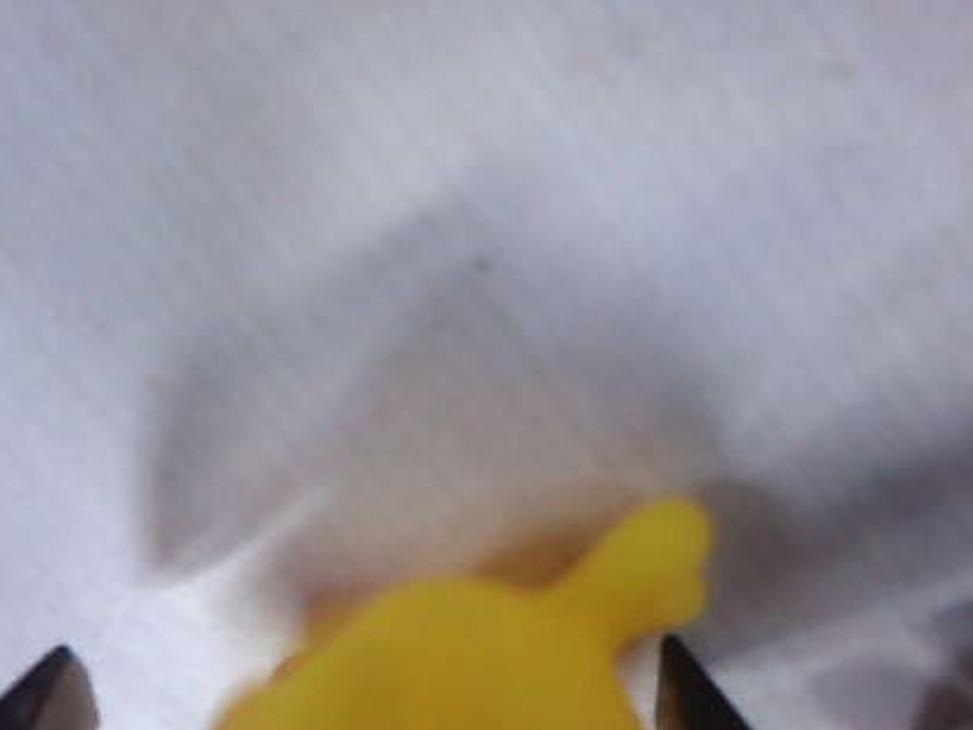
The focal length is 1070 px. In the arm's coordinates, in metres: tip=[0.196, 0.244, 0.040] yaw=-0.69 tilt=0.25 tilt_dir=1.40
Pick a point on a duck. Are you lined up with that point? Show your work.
Duck: pixel (454, 705)
Going straight down, the gripper lands at: (378, 655)
Offset right in the picture ≈ 0.008 m
Offset up in the picture ≈ 0.004 m
Picture right, in the arm's axes = (cos(yaw), sin(yaw)) = (cos(-0.69), sin(-0.69)) = (0.771, -0.637)
Picture up, in the arm's axes = (-sin(yaw), cos(yaw)) = (0.637, 0.771)
Move = offset right × picture right + offset up × picture up = 0.008 × (0.771, -0.637) + 0.004 × (0.637, 0.771) = (0.009, -0.002) m
Goal = tip + move = (0.196, 0.244) + (0.009, -0.002) = (0.205, 0.242) m
Length of the move = √(0.009² + (-0.002)²) = 0.009 m
Lined up (within 0.02 m)? 0.009 < 0.02, so yes
